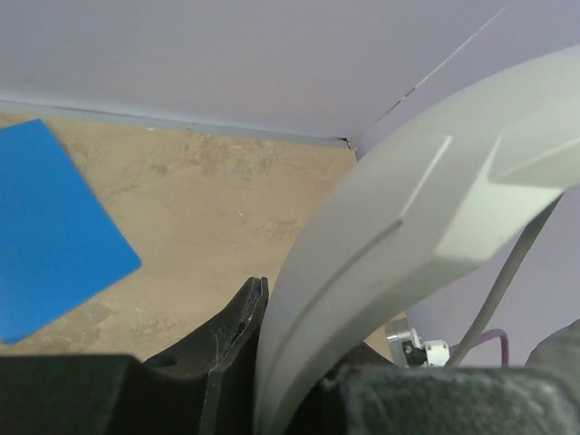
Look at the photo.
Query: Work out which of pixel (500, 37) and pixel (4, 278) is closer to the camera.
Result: Of pixel (500, 37) and pixel (4, 278), the camera is closer to pixel (4, 278).
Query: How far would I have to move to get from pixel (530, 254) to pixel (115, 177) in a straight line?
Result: Pixel (115, 177) lies at a distance from pixel (530, 254) of about 59.8 cm.
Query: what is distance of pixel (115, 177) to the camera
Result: By my estimate, pixel (115, 177) is 53.6 cm from the camera.
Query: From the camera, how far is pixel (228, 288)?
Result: By my estimate, pixel (228, 288) is 55.3 cm from the camera.
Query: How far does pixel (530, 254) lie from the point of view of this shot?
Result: Pixel (530, 254) appears at a camera distance of 55.1 cm.
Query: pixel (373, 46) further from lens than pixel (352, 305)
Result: Yes.
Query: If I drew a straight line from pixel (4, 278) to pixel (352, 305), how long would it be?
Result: A straight line from pixel (4, 278) to pixel (352, 305) would be 48.3 cm long.
